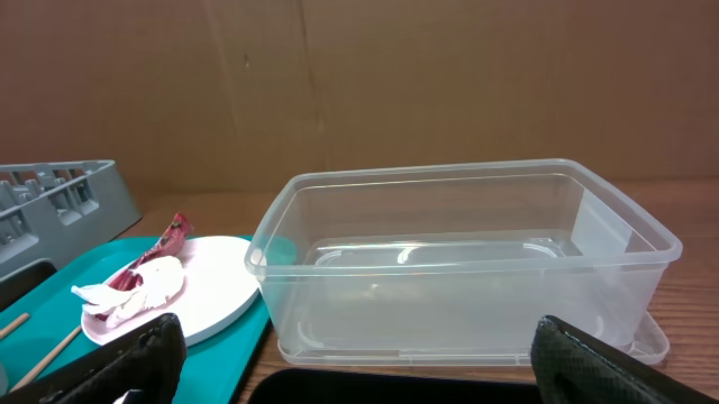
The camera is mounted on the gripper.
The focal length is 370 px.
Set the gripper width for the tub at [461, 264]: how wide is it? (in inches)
11.5in
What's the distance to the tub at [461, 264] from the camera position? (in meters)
0.252m
